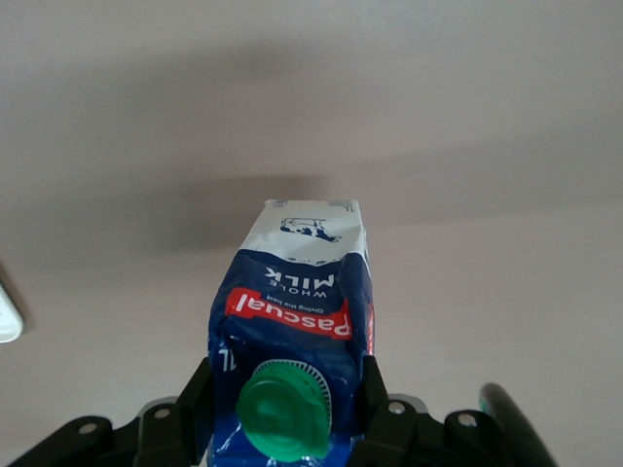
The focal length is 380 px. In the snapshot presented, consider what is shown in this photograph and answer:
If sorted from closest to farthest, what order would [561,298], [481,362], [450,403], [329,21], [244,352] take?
[244,352] < [329,21] < [561,298] < [481,362] < [450,403]

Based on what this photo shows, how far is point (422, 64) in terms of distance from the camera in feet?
1.160

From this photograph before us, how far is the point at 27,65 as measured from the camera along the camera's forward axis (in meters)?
0.354

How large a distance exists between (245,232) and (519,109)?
0.317 m

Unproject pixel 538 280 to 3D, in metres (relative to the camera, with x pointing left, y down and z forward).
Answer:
(-0.285, 0.058, 0.473)

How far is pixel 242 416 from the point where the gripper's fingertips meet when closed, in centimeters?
3.2

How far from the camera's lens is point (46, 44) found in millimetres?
345

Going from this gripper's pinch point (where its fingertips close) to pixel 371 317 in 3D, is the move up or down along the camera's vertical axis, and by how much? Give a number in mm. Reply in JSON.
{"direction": "up", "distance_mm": 21}

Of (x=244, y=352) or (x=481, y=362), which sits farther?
(x=481, y=362)

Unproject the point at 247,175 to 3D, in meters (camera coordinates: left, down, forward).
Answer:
(0.071, -0.064, 0.407)

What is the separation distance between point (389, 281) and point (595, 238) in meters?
0.247

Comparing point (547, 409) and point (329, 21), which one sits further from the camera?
point (547, 409)

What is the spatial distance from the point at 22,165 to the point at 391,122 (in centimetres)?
39.4

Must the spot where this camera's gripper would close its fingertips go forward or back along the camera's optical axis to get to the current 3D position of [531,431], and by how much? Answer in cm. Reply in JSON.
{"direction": "back", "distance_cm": 6.2}

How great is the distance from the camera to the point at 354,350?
146mm

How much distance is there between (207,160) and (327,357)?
0.310 metres

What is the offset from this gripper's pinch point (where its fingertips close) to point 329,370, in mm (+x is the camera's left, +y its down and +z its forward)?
(-16, -10, -26)

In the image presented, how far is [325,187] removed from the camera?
16.27 inches

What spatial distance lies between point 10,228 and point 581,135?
25.27 inches

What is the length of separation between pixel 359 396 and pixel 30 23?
1.379 ft

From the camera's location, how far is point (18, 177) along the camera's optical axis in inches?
16.04

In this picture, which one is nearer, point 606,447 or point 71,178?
point 71,178

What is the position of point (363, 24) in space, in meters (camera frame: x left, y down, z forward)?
(-0.045, -0.190, 0.338)

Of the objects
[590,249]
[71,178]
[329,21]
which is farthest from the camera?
[590,249]

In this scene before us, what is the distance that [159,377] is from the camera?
1.832 feet

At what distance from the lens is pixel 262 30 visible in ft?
1.115

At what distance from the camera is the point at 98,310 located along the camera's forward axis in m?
0.497
